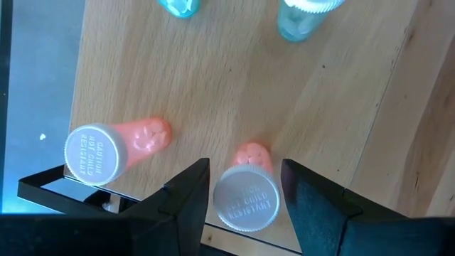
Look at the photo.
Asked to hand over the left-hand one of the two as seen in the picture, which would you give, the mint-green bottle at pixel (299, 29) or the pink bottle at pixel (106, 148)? the pink bottle
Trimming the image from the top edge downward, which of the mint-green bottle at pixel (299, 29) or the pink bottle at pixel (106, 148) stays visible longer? the pink bottle
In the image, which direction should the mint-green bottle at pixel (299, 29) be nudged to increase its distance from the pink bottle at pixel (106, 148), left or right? right
